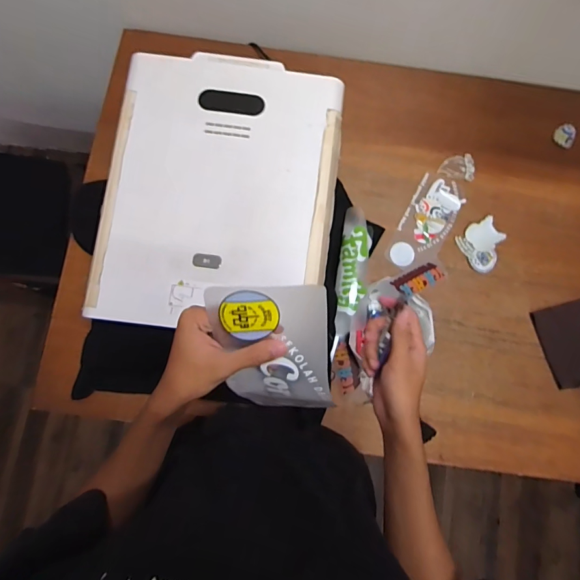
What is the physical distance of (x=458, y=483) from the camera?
1536 mm

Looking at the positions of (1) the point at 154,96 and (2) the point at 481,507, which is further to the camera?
(2) the point at 481,507

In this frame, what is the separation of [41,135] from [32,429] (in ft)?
4.124

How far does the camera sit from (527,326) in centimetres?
84.2

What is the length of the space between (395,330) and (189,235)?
1.317ft

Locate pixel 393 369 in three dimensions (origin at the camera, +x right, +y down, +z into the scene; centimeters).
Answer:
(11.7, 9.0, 43.2)

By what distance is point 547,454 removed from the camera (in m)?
0.796

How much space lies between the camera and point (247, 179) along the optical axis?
69.0 cm

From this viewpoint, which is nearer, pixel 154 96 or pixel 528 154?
pixel 154 96

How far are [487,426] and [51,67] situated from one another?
1983 mm

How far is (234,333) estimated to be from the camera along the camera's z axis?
1.153 feet

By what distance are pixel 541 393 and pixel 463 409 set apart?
174 millimetres

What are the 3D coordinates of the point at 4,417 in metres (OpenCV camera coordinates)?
(-1.130, 0.505, 1.525)

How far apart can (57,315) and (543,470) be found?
1.054 m

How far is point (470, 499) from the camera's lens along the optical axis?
1526 millimetres

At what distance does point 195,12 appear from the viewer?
37.00 inches

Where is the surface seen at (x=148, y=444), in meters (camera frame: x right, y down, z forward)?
(-0.142, 0.156, 0.387)

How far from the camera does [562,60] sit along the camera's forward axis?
87.7cm

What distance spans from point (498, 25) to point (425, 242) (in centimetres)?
50.3

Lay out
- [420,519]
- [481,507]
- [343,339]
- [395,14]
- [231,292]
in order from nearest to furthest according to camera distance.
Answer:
[231,292], [420,519], [343,339], [395,14], [481,507]

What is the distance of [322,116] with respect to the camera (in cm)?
71.0

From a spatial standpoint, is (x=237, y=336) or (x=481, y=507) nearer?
(x=237, y=336)

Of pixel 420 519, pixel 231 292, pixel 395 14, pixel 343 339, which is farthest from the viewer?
pixel 395 14
